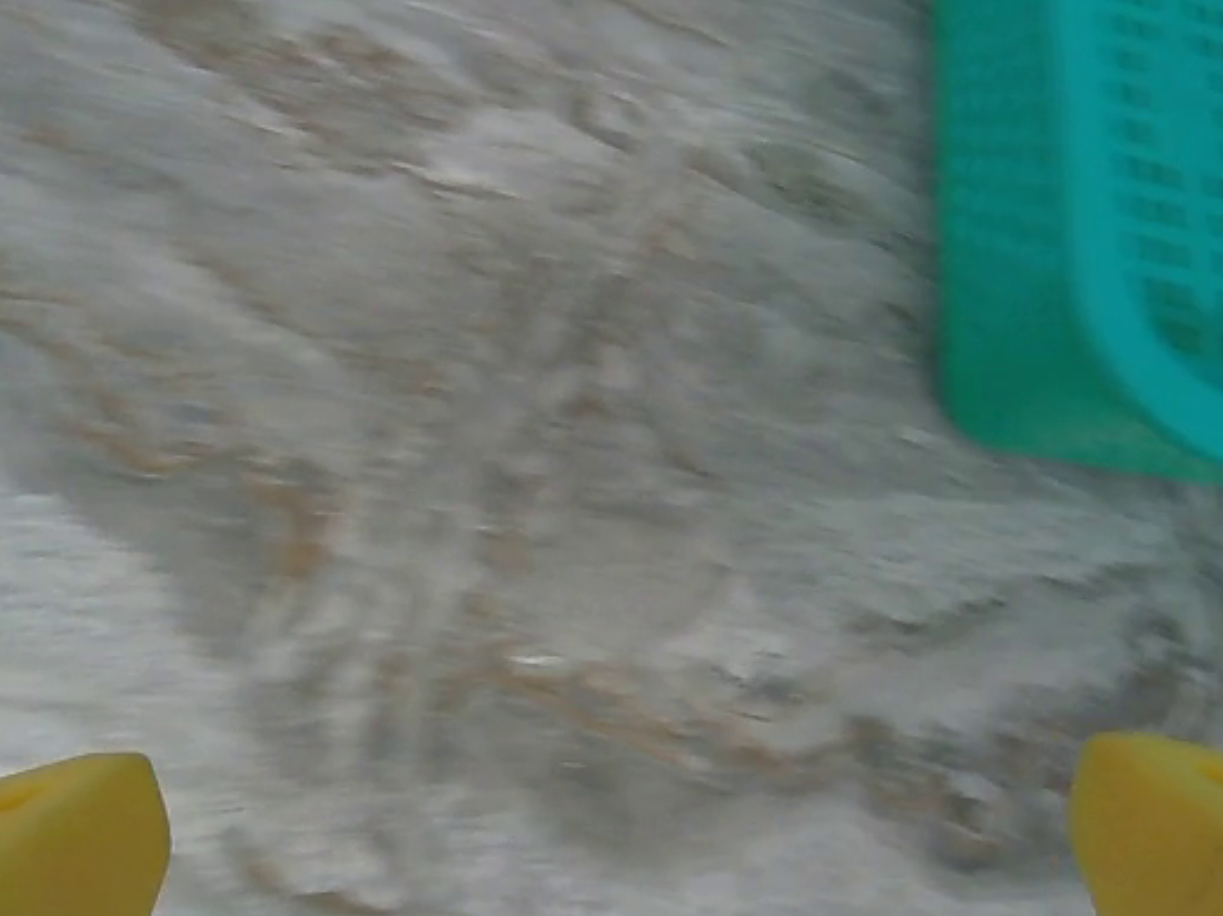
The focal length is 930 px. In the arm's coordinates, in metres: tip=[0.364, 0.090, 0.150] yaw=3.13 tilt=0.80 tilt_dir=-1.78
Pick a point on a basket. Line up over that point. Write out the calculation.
Basket: pixel (1006, 156)
Going straight down, the gripper lands at: (505, 779)
Gap right in the image ≈ 0.120 m
Gap up in the image ≈ 0.148 m
Image right, in the arm's axes = (cos(yaw), sin(yaw)) = (cos(3.13), sin(3.13)) = (-1.000, 0.012)
Image up, in the arm's axes = (-sin(yaw), cos(yaw)) = (-0.012, -1.000)
Move = gap right * image right + gap up * image up = 0.120 * (-1.000, 0.012) + 0.148 * (-0.012, -1.000) = (-0.122, -0.147) m
Target = tip + move = (0.364, 0.090) + (-0.122, -0.147) = (0.242, -0.057) m
Distance to move = sqrt((-0.122)^2 + (-0.147)^2) = 0.191 m
Already lined up (within 0.02 m)? 0.191 >= 0.02, so no
